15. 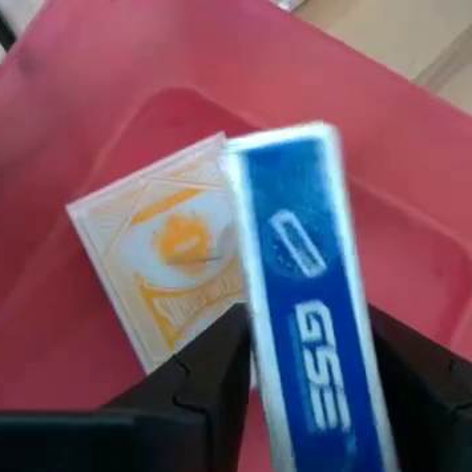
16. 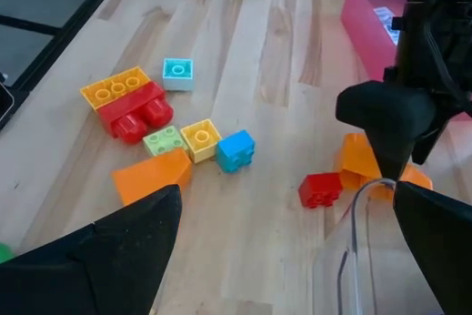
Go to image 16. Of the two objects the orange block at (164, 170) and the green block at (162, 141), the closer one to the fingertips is the orange block.
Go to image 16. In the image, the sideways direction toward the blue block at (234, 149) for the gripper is left.
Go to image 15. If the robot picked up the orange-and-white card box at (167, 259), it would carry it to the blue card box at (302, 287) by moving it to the right in the frame.
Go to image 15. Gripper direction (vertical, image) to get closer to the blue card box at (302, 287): up.
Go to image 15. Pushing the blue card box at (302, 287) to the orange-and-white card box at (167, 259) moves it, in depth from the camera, farther
